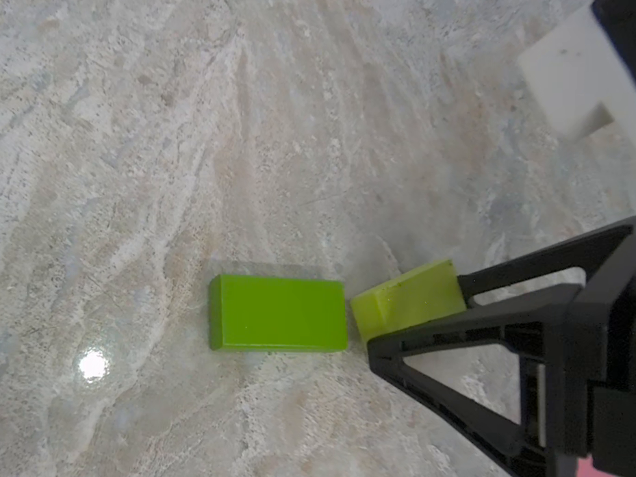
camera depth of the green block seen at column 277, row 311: 0.20 meters
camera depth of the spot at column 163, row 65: 0.22 meters
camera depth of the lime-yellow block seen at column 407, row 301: 0.23 meters
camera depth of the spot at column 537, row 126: 0.35 meters
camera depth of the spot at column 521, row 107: 0.35 meters
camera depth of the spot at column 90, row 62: 0.20 meters
